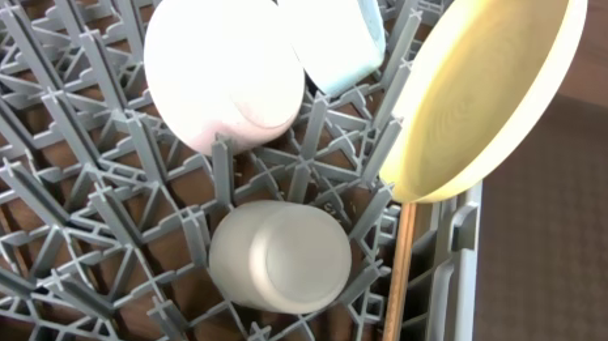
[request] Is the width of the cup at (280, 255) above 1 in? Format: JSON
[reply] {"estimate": true}
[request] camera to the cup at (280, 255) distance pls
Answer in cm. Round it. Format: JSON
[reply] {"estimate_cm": 22}
